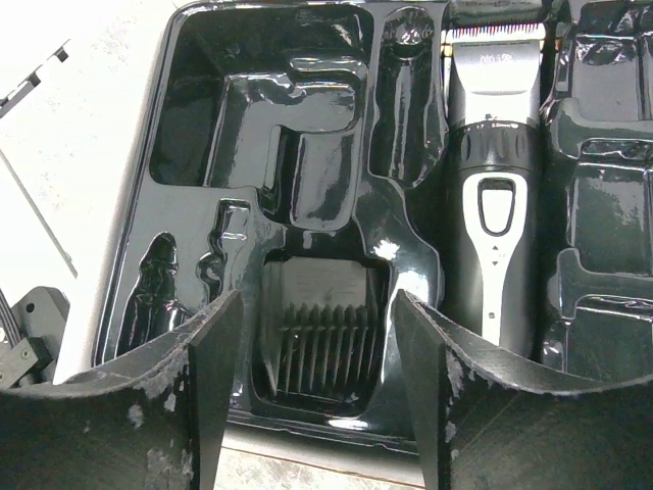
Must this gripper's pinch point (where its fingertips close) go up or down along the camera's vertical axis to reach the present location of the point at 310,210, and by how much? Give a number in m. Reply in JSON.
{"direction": "up", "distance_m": 0.039}

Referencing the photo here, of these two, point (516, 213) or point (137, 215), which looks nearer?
point (516, 213)

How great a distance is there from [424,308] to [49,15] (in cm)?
38.4

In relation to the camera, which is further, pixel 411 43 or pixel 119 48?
pixel 119 48

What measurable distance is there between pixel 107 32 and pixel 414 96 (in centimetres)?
24.1

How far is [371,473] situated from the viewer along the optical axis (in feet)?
0.466

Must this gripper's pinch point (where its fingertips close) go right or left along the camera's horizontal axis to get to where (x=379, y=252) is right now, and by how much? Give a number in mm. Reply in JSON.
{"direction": "right", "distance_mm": 24}

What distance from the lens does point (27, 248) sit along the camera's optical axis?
256 millimetres

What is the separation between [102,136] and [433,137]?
0.219 m

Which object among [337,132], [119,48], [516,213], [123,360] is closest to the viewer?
[123,360]

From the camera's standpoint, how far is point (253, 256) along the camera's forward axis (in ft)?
0.557

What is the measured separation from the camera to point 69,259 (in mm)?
249

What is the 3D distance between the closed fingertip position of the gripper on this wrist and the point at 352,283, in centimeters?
2.1

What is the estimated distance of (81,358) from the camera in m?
0.167

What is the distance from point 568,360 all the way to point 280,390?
10.9cm

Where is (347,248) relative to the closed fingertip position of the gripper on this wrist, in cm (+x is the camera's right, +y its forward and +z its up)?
(1.1, 1.6, 2.0)

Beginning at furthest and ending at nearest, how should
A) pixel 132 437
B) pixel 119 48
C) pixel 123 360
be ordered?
pixel 119 48, pixel 123 360, pixel 132 437

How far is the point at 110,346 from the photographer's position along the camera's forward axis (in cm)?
17.0

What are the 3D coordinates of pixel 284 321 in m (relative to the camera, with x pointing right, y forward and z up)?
(-0.017, 0.165, -0.031)

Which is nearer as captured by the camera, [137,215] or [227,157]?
[137,215]

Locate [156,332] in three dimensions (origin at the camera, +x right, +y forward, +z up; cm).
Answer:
(-7.6, 18.0, -3.9)

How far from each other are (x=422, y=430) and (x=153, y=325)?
12.6 cm

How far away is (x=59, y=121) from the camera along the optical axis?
0.902ft

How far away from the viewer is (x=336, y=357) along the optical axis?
0.162 m

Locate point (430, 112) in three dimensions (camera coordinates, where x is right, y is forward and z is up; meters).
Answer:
(0.045, 0.171, 0.057)

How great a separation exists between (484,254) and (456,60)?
0.298ft

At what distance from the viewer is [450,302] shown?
6.03 inches
